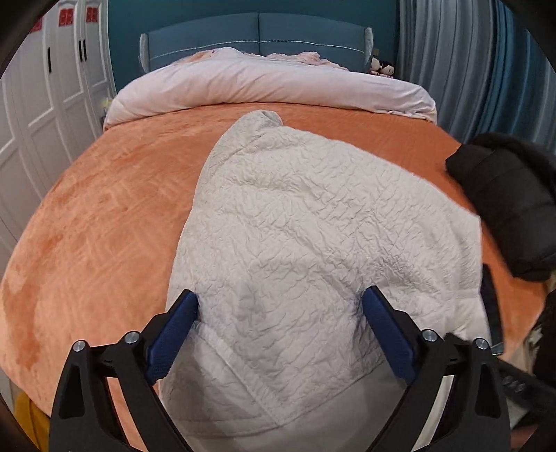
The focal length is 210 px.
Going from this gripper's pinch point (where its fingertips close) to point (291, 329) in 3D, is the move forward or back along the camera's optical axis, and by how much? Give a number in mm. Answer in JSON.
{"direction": "back", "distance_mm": 30}

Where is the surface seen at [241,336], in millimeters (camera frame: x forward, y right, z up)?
(98, -19, -51)

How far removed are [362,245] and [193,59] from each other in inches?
63.91

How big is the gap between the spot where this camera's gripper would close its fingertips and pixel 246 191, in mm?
68

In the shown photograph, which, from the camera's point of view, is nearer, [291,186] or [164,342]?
[164,342]

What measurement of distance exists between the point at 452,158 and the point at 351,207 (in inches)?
21.07

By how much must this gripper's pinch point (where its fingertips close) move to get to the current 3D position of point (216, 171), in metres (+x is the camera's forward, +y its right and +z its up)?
(0.028, -0.049, 0.083)

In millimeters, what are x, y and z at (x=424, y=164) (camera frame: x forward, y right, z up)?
(473, 400, 189)

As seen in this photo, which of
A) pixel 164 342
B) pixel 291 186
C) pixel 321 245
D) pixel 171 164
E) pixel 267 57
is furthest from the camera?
pixel 267 57

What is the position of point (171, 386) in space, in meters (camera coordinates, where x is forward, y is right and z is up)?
(0.082, -0.058, -0.082)

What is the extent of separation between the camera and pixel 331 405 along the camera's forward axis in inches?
3.23

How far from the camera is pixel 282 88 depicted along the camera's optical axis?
28.13 inches

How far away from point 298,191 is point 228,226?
50 millimetres

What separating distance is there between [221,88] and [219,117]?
0.207m

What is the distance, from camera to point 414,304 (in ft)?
0.366

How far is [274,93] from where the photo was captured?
0.730m

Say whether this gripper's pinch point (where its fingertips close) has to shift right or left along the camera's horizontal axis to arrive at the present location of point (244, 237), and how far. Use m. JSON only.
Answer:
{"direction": "left", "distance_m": 0.020}

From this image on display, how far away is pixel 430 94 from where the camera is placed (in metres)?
1.122

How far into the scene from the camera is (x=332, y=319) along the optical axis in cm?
10.3

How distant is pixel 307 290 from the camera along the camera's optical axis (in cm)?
11.0

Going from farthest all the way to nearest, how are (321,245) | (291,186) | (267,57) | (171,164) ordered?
(267,57) → (171,164) → (291,186) → (321,245)

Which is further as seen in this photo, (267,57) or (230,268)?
(267,57)

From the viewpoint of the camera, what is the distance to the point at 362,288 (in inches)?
4.46

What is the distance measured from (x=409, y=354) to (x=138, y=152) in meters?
0.696

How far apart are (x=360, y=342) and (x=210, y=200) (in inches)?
5.22

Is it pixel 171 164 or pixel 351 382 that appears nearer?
pixel 351 382

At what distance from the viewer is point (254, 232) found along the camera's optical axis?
0.125m
